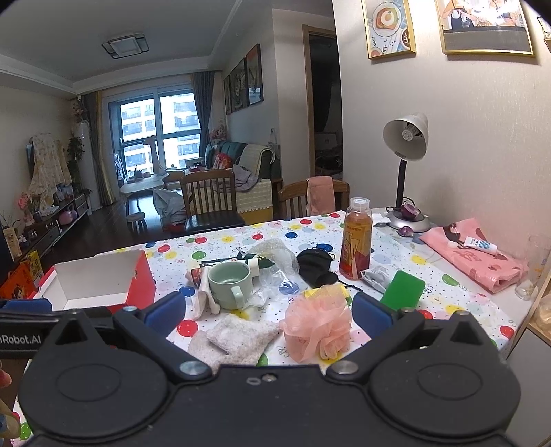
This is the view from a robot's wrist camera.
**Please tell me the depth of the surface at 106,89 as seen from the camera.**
around 353 centimetres

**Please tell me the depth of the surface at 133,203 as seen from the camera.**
around 366 centimetres

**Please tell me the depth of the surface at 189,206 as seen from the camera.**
around 203 centimetres

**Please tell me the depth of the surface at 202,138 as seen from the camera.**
around 466 centimetres

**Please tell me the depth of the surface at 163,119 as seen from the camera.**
around 437 centimetres

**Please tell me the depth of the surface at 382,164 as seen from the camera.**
around 111 centimetres

